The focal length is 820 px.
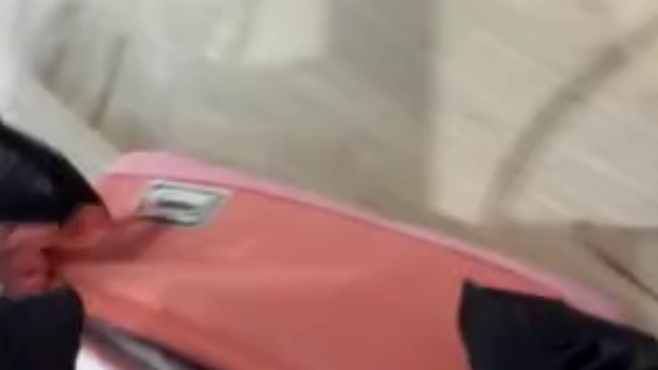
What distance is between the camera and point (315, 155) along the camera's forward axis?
12.16 inches

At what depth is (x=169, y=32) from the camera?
33.3 cm

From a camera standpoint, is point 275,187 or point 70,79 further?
point 70,79

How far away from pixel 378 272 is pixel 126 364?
82mm

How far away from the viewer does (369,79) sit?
0.965 ft

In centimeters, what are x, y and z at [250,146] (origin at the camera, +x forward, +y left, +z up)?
(32.2, 3.1, 1.5)

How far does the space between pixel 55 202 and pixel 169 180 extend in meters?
0.051

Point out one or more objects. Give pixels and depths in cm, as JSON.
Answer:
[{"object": "bag", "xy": [322, 306], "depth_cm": 23.3}]

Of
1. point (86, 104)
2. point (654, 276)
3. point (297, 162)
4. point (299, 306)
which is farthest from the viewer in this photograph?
point (86, 104)

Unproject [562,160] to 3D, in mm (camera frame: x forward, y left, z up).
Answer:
(267, -73, 7)

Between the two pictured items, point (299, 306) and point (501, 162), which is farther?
point (501, 162)

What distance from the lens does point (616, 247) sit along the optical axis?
10.32 inches

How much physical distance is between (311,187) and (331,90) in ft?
0.122

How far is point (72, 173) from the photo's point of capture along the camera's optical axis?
273 millimetres

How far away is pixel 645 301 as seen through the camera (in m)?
0.260

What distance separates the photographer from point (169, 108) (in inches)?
13.35

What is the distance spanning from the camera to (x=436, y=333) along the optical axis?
0.225 m

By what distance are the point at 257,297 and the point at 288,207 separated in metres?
0.049
